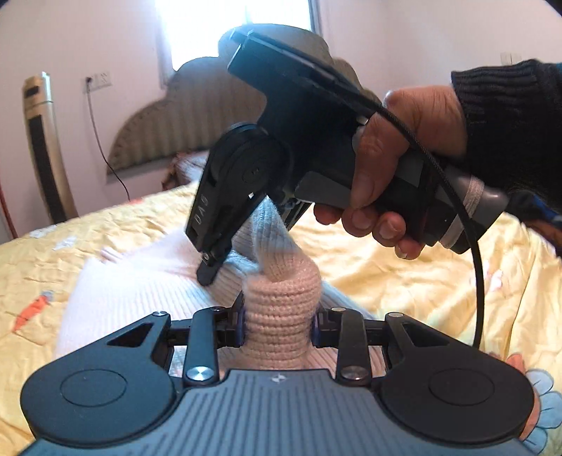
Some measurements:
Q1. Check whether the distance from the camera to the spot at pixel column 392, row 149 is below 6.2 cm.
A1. No.

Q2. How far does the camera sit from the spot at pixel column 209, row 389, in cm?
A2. Approx. 5.4 cm.

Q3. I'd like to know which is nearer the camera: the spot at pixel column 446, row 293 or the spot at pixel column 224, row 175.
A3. The spot at pixel column 224, row 175.

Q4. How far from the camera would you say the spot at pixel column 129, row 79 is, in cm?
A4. Approx. 106.5 cm.

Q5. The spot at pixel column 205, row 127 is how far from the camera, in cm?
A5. Approx. 134.7 cm.

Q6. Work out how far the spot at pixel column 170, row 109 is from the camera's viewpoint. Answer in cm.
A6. Approx. 121.6 cm.

